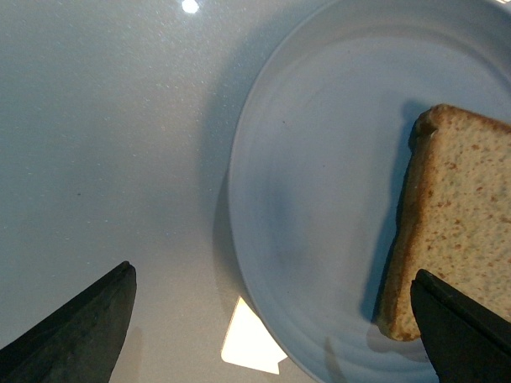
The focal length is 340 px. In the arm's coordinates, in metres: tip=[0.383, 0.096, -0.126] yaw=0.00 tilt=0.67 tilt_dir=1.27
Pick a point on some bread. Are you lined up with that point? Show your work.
Bread: at (454, 235)
Spot straight below the gripper: (233, 265)
Offset right in the picture: about 0.098 m
Offset up in the picture: about 0.015 m
Picture right, in the arm's axes = (cos(yaw), sin(yaw)) = (cos(0.00), sin(0.00)) = (1.000, 0.000)
Picture up, in the arm's axes = (-sin(yaw), cos(yaw)) = (0.000, 1.000)
Move = offset right * picture right + offset up * picture up = 0.098 * (1.000, 0.000) + 0.015 * (0.000, 1.000) = (0.098, 0.015) m
New position = tip + move = (0.383, 0.096) + (0.098, 0.015) = (0.481, 0.111) m
Distance to move = sqrt(0.098^2 + 0.015^2) = 0.099 m
Lined up (within 0.02 m)? 0.099 >= 0.02, so no
